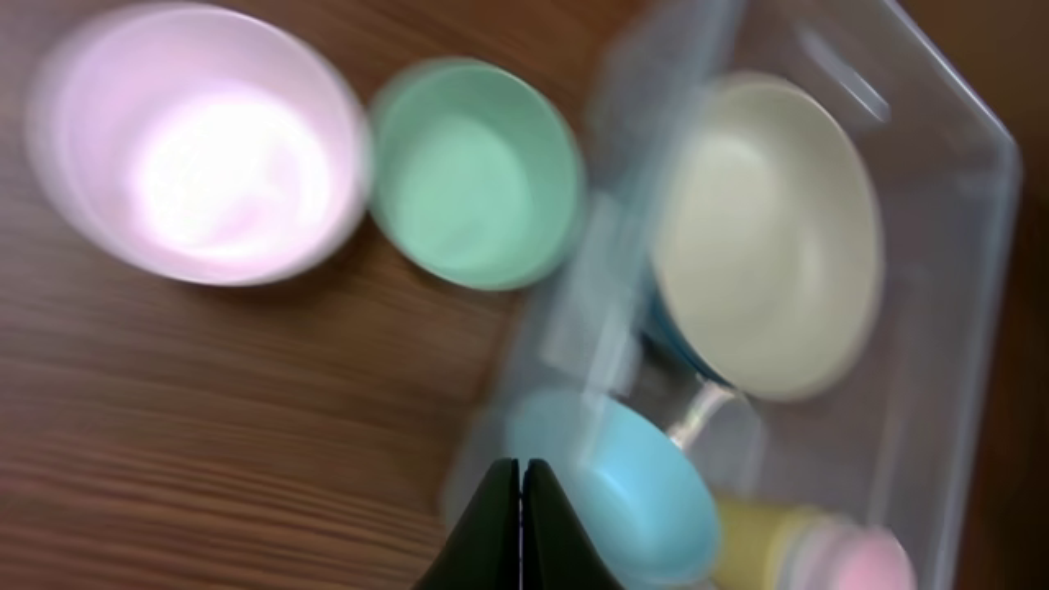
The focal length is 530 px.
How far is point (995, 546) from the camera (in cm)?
58.5
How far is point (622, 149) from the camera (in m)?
0.37
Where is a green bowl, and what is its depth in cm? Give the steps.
Position in the image: (476, 204)
Endpoints: (378, 172), (579, 176)
Size in the image = √((579 − 378)² + (176 − 172)²) = 201 px
True size ≈ 11.5 cm
Depth = focal length × true size / size in the image = 530 × 11.5 / 201 = 30.3 cm
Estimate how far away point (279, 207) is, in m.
0.28
